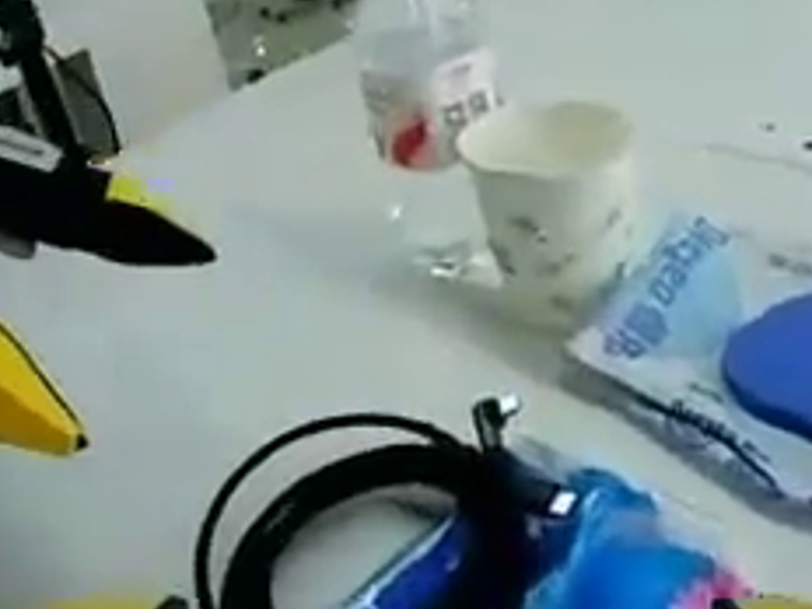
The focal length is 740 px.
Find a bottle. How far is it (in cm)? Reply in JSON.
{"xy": [421, 50], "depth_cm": 31.0}
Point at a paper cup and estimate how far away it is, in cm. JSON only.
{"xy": [568, 141], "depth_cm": 31.3}
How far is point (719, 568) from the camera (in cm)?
19.6
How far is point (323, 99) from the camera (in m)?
0.63
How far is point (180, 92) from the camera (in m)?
2.07
